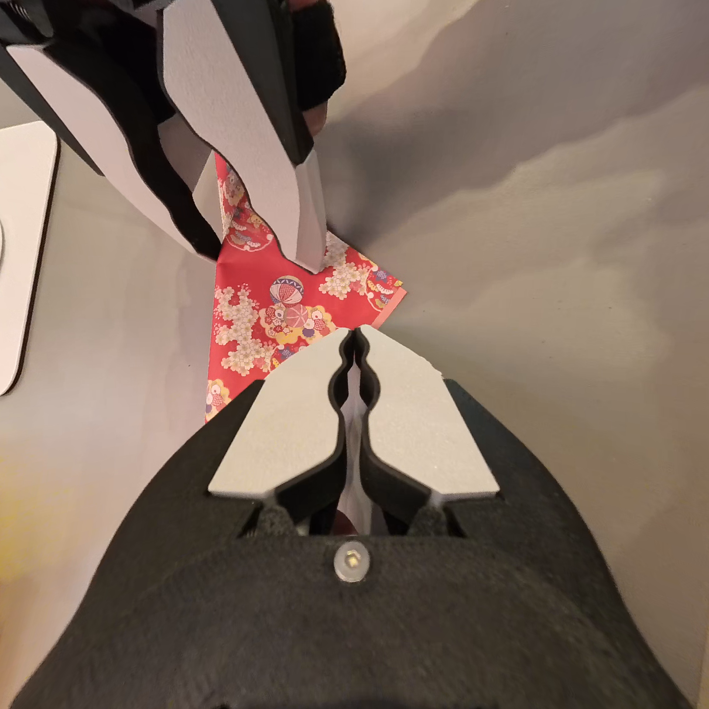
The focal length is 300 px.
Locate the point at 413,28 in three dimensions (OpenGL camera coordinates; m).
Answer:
(0.029, 0.164, -0.150)

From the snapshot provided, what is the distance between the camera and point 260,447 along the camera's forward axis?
73mm

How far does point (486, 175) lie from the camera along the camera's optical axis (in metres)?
0.134

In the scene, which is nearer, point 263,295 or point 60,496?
point 263,295

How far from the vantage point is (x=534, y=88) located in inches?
5.10

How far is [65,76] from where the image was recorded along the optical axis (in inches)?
3.59

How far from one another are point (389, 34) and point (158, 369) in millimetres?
228

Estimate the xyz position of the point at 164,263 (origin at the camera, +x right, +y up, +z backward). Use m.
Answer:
(-0.123, 0.059, -0.193)

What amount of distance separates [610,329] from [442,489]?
10.2 centimetres

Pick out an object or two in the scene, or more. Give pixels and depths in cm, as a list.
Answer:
- grey table [537, 345]: 12.2 cm
- red floral paper [268, 307]: 15.2 cm

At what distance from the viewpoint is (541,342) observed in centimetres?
12.2

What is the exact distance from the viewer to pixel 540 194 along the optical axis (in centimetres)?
12.6

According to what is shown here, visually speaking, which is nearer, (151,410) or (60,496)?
(151,410)

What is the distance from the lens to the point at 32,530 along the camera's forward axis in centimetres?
21.4

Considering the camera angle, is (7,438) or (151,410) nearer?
(151,410)

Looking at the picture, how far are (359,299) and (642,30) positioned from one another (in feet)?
0.505

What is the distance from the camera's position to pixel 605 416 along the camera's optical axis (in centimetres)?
11.3

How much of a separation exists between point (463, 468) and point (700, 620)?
116mm
